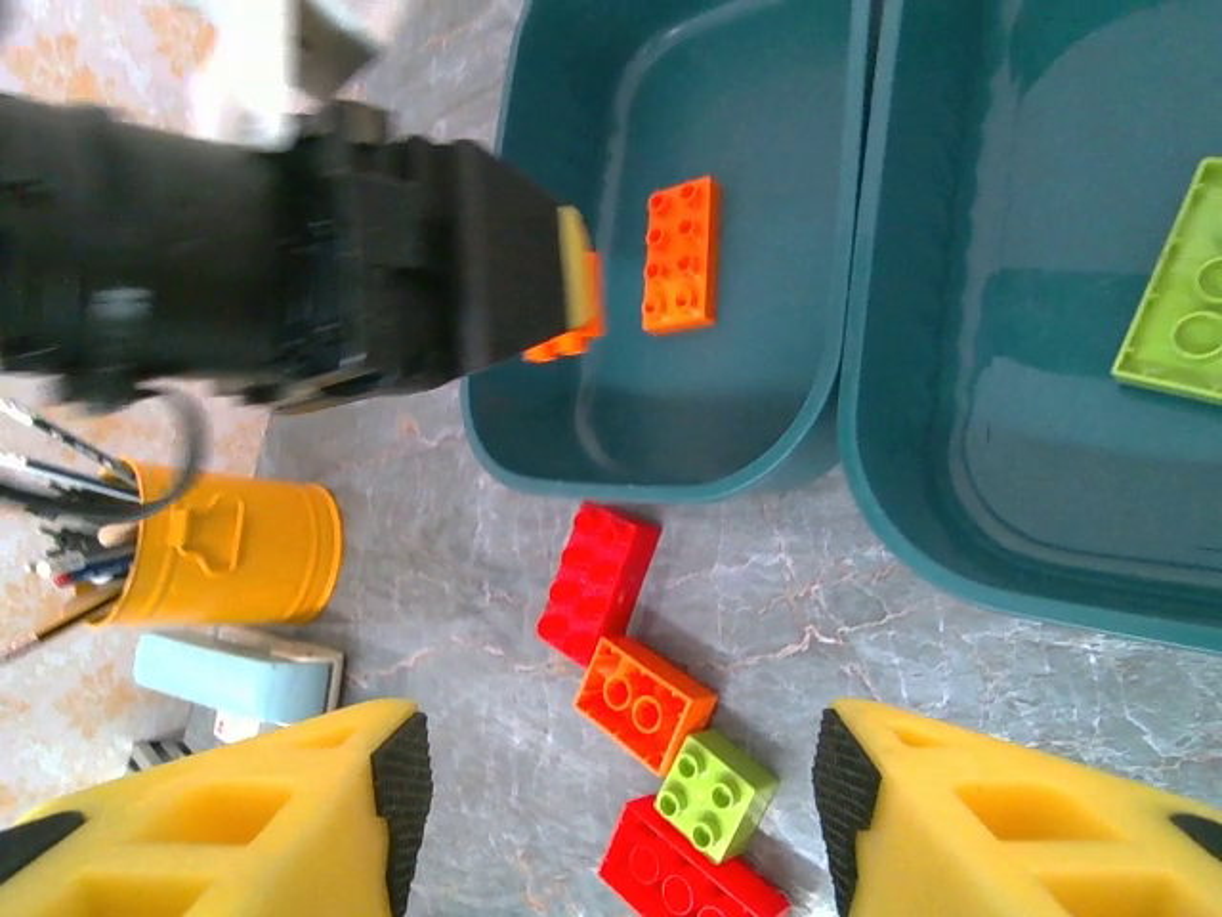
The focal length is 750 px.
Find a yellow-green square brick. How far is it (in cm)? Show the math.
Location: (715, 797)
Endpoints: (672, 764), (754, 826)
Apparent size = √((754 − 672)² + (826 − 764)²) = 103 px
True size ≈ 3.5 cm
Distance = focal length × true size / apparent size = 750 × 3.5 / 103 = 25.5 cm
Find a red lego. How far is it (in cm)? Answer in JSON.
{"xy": [655, 870], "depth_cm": 26.7}
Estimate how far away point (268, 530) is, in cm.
42.5
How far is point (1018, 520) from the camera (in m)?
0.229
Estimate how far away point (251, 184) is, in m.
0.163
